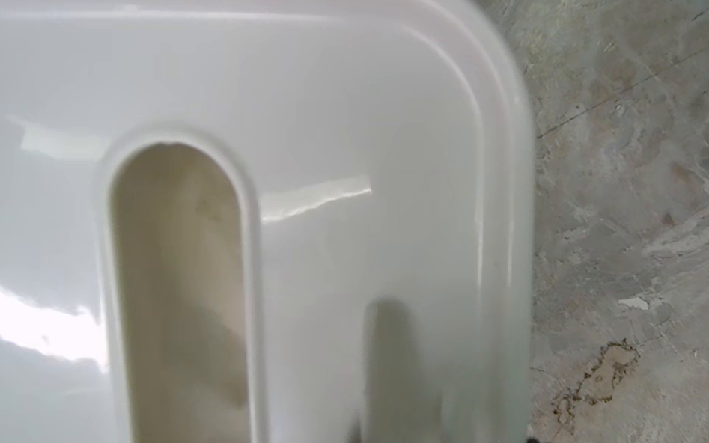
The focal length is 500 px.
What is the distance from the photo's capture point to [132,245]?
99mm

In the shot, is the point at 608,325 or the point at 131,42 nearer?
the point at 131,42

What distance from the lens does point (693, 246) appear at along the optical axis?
0.175 m

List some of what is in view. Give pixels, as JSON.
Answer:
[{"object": "tissue paper", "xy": [188, 387]}]

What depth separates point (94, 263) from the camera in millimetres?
98

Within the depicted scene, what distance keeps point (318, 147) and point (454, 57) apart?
2.7cm

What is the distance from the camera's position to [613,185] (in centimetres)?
17.4

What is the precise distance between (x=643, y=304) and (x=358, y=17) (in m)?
0.163

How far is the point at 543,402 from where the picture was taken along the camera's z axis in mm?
200

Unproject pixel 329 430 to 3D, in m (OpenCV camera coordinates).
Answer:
(-0.003, 0.035, 0.095)

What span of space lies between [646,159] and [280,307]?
0.482 ft

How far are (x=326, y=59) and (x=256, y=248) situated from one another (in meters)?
0.033

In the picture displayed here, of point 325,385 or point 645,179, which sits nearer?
point 325,385

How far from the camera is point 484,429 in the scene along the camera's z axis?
90 millimetres

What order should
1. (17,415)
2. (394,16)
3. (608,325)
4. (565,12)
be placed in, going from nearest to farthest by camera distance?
(394,16), (17,415), (565,12), (608,325)

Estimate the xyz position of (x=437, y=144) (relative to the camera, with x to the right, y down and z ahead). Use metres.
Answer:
(0.015, -0.012, 0.084)

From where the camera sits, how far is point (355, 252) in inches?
3.53

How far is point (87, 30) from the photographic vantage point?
89mm
